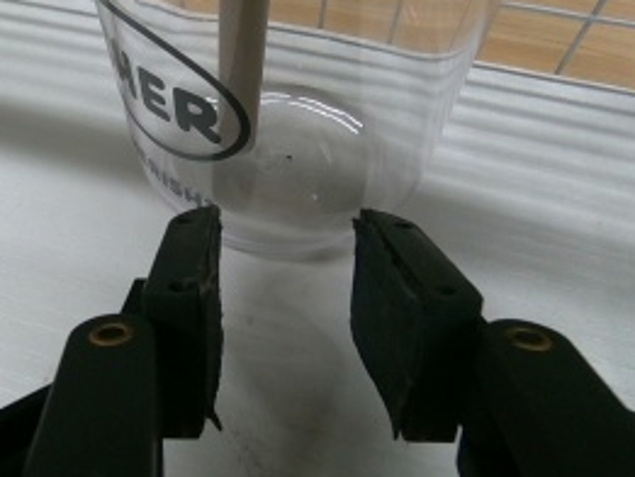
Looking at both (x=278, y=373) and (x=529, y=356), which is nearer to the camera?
(x=529, y=356)

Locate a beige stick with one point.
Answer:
(242, 42)

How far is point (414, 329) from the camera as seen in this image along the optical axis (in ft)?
0.25

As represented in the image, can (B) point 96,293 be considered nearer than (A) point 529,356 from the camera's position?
No

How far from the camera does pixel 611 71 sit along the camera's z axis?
19.9cm

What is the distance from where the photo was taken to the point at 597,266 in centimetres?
13.7

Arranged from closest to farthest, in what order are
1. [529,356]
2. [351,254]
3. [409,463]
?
[529,356] → [409,463] → [351,254]

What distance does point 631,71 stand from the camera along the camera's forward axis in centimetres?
20.0

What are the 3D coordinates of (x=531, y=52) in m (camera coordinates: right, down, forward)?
(0.076, -0.067, 0.201)

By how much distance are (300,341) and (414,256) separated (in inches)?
1.69

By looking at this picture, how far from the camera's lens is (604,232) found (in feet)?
0.47

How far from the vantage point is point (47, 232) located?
12.5cm

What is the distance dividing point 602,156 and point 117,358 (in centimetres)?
14.5

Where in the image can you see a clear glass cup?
(339,91)

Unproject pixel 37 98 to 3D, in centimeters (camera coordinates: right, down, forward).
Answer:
(-8.4, -4.2, 14.8)

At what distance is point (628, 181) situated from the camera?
0.15 meters

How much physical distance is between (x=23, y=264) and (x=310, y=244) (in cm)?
7.0

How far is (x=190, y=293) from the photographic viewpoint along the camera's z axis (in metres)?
0.07
